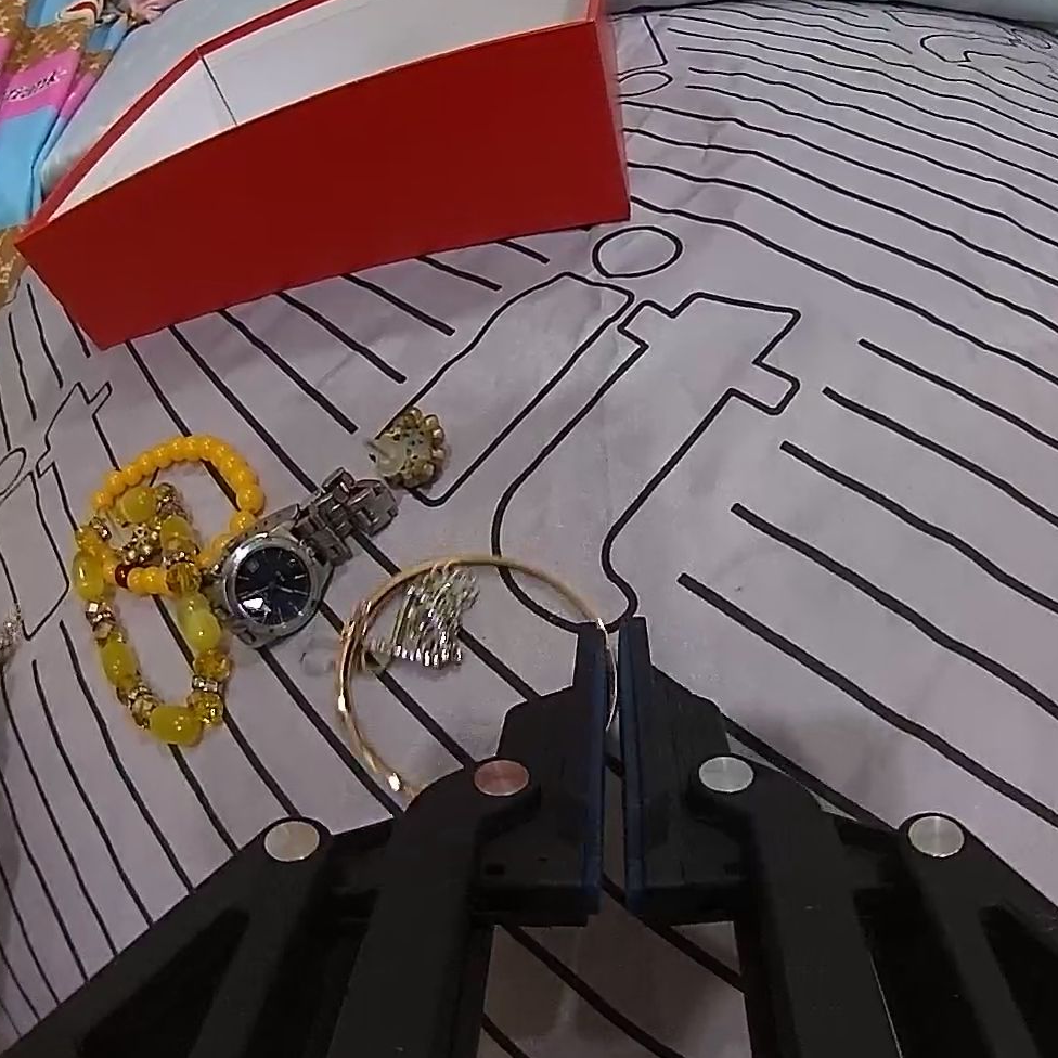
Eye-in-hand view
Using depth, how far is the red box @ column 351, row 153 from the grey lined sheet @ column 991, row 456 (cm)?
Between the red box and the grey lined sheet, the distance is 18.5cm.
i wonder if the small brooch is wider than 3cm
No.
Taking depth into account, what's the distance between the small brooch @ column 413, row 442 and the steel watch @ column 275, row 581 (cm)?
Going straight from the small brooch to the steel watch covers 4.7cm.
